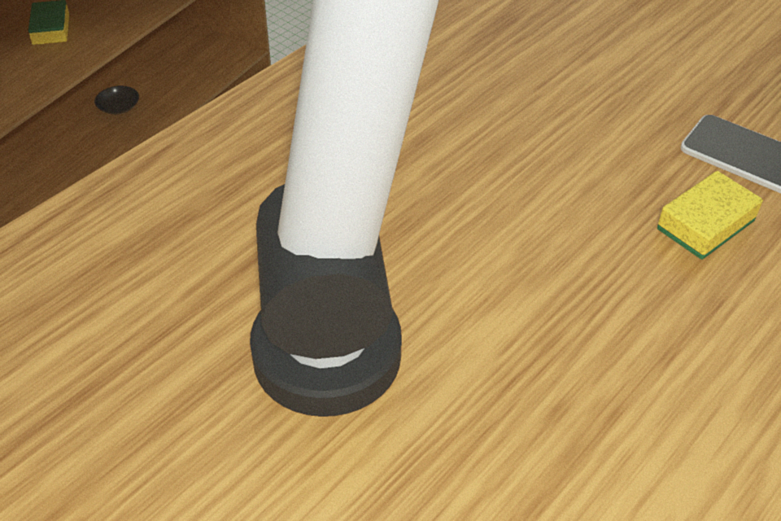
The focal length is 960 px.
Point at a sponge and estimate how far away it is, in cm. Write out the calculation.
Position in the image: (709, 214)
Opposite edges: (673, 240), (743, 188)
Apparent span = sqrt((743 - 673)^2 + (240 - 188)^2) = 87 px
True span: about 9.1 cm
Depth = focal length * true span / apparent span = 960 * 9.1 / 87 = 100.4 cm
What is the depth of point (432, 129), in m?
1.058
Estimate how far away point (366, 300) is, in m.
0.710
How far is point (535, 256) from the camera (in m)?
0.927
